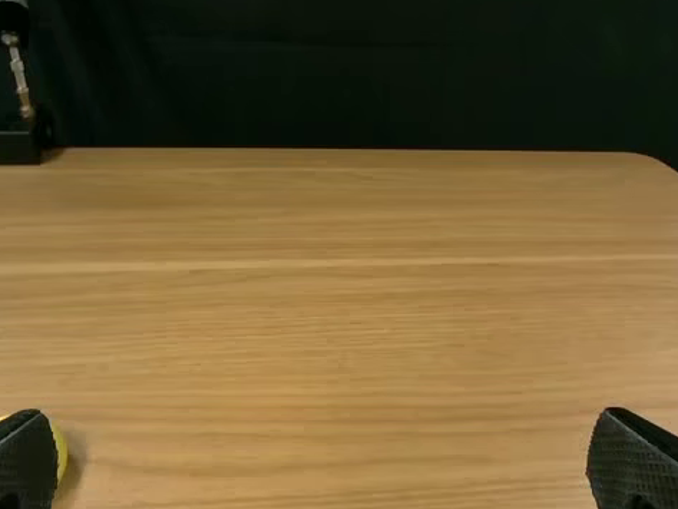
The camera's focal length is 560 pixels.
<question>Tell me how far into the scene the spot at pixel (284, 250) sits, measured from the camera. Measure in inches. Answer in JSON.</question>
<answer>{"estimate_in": 17.2}</answer>
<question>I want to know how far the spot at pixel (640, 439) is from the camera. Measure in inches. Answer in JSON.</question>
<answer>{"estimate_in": 3.2}</answer>
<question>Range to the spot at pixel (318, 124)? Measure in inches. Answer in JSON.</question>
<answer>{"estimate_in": 28.4}</answer>
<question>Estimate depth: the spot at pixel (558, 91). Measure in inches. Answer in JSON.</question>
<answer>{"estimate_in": 28.9}</answer>
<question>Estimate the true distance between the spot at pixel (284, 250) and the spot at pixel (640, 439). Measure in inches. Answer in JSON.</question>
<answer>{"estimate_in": 14.5}</answer>
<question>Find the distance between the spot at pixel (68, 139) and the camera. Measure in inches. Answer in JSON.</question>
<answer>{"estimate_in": 27.4}</answer>
